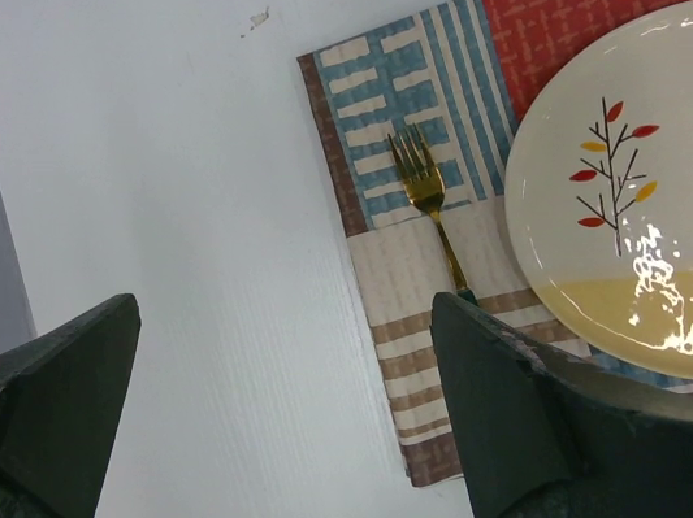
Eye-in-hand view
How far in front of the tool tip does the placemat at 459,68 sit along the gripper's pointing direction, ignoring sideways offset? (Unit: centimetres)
Close to 20.7 centimetres.
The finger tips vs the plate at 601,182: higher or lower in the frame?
The finger tips are lower in the frame.
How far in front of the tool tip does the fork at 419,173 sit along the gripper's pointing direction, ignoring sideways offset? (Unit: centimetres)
Close to 16.4 centimetres.
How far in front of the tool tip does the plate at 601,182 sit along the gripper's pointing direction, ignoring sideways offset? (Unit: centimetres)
Close to 13.2 centimetres.
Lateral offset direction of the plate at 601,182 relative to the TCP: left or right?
Right, as far as I can tell.
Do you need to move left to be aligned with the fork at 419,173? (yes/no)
No
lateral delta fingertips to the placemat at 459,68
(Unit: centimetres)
Probably 11.2 centimetres to the right.
